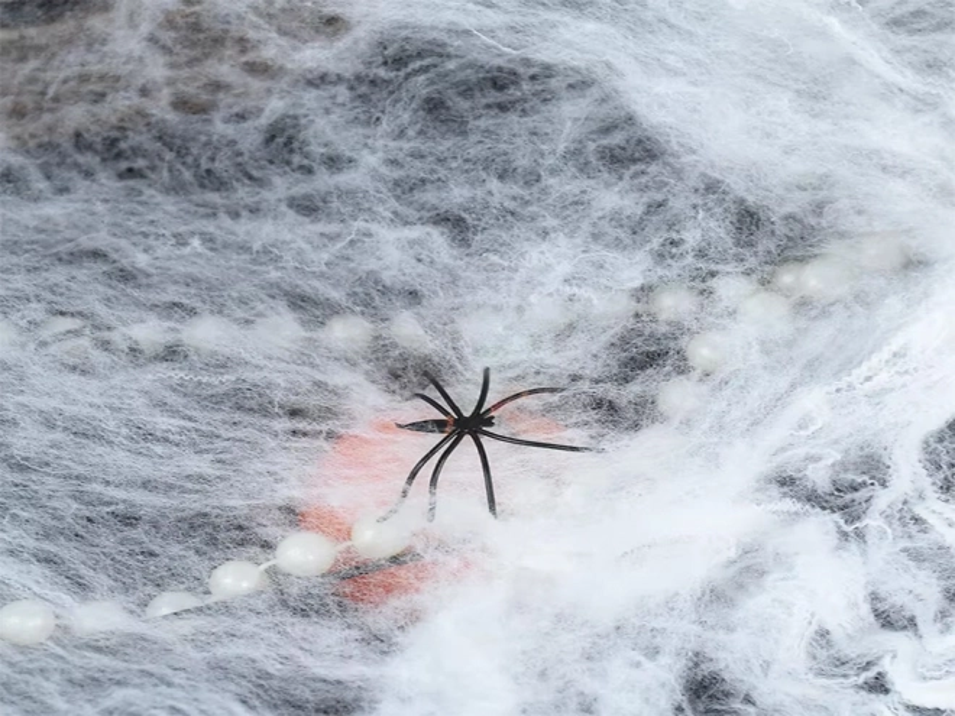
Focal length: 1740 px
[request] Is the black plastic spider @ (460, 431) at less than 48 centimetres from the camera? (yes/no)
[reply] yes
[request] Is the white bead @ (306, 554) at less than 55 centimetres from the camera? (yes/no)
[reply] yes
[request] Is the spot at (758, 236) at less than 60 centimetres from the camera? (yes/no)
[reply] yes
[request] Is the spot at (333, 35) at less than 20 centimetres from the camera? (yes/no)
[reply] no
